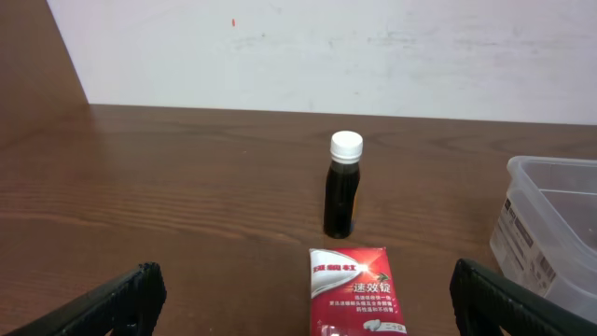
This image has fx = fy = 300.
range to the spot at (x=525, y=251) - 0.253 meters
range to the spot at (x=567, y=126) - 0.553 meters
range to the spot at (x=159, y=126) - 0.575 meters
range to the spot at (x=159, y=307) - 0.094 meters
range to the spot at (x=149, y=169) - 0.450 meters
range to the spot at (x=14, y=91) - 0.526 meters
